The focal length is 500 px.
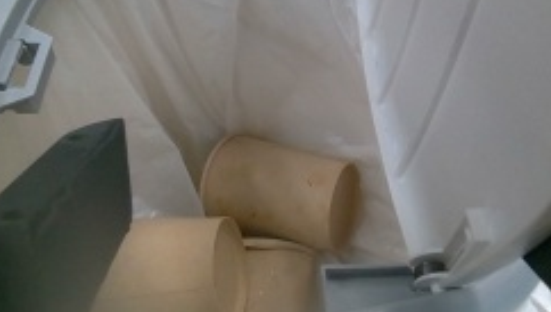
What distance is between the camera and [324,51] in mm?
263

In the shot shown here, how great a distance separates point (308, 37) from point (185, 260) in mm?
129

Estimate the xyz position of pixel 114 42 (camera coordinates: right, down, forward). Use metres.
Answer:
(-0.080, -0.057, 0.241)

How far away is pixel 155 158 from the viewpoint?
293mm

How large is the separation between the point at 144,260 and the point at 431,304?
17.8 cm

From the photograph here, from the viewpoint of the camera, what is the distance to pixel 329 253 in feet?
0.982

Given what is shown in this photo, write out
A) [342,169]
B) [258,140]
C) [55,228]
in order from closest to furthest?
[55,228], [342,169], [258,140]

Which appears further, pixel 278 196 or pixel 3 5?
pixel 278 196

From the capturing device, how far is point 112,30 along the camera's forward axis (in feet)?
0.775

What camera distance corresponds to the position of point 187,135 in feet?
1.010

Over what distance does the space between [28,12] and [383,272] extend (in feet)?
0.491

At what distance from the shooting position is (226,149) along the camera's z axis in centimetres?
31.4

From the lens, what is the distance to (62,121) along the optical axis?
23.0 cm

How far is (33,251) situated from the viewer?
6.5 cm

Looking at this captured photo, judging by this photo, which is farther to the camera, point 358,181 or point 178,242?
point 358,181

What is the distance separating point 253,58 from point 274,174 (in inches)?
2.77

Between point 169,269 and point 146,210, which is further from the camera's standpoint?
point 146,210

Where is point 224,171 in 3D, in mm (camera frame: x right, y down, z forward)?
(-32, 9, 306)

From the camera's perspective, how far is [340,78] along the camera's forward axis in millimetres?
273

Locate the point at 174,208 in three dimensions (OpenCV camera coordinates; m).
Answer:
(-0.062, 0.031, 0.304)

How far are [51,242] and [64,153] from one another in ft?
0.061

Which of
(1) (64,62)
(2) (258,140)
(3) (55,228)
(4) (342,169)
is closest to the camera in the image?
(3) (55,228)

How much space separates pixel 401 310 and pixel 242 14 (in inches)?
7.03
